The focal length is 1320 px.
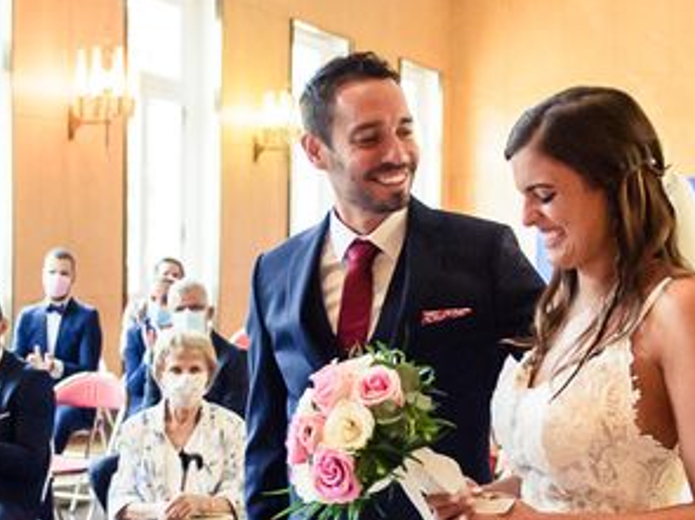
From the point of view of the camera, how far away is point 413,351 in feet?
7.93

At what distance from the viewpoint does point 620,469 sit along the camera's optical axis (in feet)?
6.68

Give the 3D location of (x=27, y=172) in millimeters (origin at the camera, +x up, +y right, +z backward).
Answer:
(608, -2268, -9637)

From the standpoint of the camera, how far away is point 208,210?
12.2m

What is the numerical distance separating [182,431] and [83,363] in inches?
141

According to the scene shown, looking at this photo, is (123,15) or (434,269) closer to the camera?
(434,269)

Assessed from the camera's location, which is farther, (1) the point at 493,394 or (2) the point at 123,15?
(2) the point at 123,15

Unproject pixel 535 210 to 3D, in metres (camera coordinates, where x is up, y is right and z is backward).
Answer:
(0.08, 0.29, -2.06)

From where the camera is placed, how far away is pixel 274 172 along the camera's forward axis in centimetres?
1304

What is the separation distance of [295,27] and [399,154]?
11401 millimetres

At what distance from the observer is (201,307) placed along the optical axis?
26.4 feet

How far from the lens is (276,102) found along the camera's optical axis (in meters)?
12.8

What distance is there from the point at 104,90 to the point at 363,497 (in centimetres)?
855

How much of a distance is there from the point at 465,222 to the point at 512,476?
513 mm

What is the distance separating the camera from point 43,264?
9783 mm

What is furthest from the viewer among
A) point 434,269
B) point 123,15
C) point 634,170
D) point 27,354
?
point 123,15

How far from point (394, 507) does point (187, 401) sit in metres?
2.90

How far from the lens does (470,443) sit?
248cm

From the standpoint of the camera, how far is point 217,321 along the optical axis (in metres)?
12.3

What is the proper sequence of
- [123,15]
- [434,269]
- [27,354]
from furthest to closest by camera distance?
[123,15] → [27,354] → [434,269]

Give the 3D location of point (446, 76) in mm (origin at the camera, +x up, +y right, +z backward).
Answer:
(2404, 1310, -17540)

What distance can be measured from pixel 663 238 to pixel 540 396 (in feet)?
1.06

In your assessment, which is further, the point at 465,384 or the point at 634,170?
the point at 465,384
